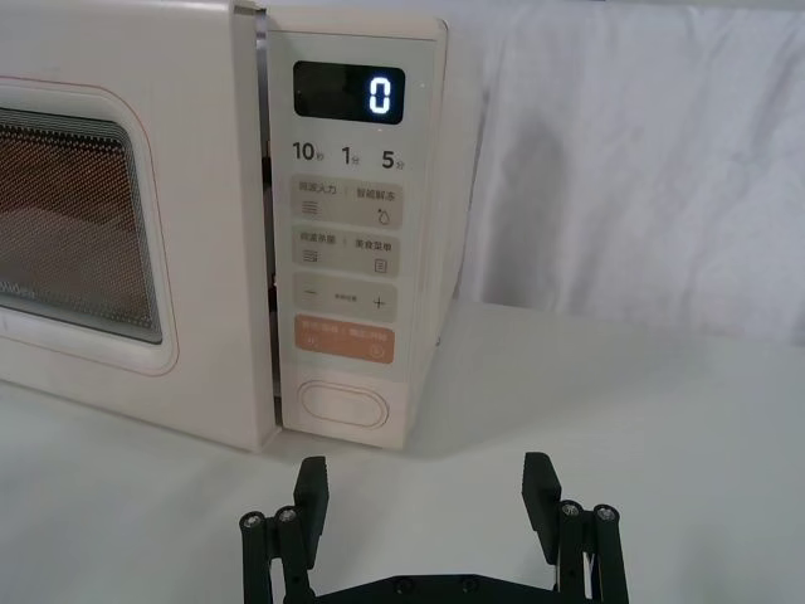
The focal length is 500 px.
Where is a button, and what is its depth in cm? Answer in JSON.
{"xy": [344, 405], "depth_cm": 30.5}
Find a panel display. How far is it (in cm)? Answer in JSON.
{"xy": [381, 92], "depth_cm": 22.3}
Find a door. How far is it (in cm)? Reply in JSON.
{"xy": [200, 190], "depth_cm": 24.6}
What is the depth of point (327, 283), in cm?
27.0
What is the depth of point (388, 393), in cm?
29.5
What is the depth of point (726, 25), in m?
0.470
